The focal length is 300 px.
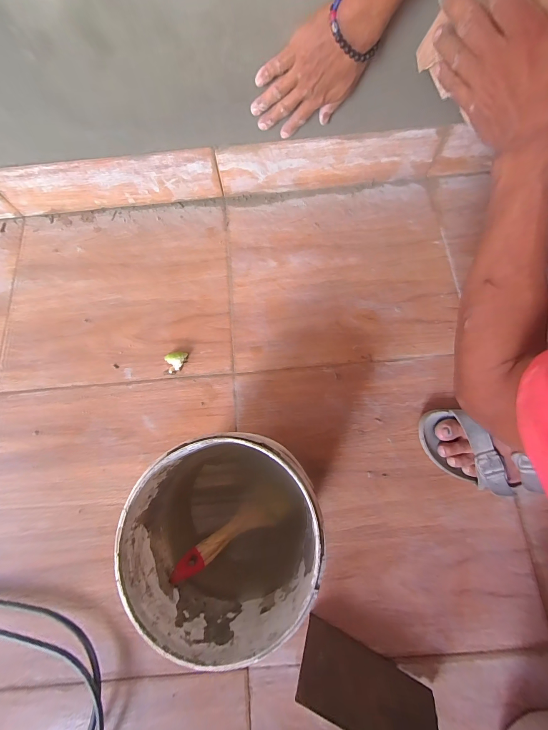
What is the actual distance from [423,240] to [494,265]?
315 millimetres

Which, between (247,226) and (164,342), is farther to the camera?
(247,226)

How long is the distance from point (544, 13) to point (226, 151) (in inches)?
16.07

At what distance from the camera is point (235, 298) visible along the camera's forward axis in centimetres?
53.6

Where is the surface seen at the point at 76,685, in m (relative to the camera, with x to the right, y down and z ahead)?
(-0.243, 0.396, 0.373)

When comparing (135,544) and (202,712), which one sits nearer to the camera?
(135,544)

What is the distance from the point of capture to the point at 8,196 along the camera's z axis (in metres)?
0.542

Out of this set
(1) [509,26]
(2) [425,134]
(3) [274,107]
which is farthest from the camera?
(2) [425,134]

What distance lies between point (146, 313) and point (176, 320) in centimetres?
5.5

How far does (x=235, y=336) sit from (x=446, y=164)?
52.0cm

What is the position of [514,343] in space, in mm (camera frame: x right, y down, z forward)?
(201, -18, 253)

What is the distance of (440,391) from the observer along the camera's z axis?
477mm

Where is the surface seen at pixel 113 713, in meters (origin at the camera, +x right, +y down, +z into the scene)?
(-0.200, 0.434, 0.376)

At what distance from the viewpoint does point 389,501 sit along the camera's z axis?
0.439m

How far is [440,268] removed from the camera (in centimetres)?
53.5

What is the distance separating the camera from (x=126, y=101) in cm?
42.3

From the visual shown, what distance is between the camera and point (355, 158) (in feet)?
1.764

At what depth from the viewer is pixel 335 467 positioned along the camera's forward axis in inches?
17.87

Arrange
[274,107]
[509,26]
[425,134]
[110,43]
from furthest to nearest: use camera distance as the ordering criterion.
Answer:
[425,134] → [274,107] → [110,43] → [509,26]

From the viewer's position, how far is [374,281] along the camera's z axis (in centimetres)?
53.6

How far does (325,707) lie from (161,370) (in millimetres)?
475

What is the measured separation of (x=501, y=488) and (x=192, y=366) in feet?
1.578

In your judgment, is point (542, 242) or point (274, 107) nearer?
point (542, 242)
